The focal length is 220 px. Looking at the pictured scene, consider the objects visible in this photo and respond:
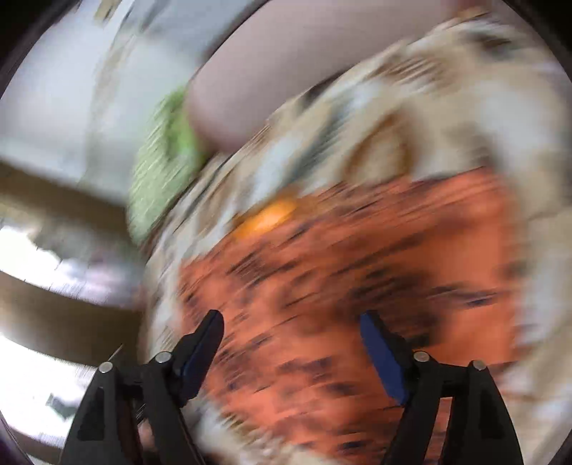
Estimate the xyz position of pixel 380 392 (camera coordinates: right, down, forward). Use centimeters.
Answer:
(8.3, 13.0, 15.7)

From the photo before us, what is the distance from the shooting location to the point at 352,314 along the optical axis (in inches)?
7.98

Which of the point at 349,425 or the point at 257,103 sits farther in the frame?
the point at 257,103

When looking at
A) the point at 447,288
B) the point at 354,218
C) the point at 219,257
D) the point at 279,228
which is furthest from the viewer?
the point at 219,257

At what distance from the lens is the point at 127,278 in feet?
3.270

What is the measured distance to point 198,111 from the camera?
1.474 feet

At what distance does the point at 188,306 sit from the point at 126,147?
926mm

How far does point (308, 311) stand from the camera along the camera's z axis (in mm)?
231

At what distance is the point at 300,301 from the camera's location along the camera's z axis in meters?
0.240

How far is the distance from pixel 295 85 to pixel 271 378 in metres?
0.513

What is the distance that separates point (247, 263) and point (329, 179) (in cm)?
16.6

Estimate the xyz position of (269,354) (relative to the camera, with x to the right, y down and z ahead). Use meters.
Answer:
(-0.023, 0.122, 0.238)

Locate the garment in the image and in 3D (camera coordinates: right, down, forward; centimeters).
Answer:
(357,268), at (6.9, 1.8, 21.4)

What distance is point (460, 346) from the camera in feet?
0.412

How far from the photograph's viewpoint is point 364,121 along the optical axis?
250 millimetres

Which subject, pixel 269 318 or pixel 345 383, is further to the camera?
pixel 269 318

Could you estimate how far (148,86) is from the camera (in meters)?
0.515

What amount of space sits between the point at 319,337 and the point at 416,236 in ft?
0.456
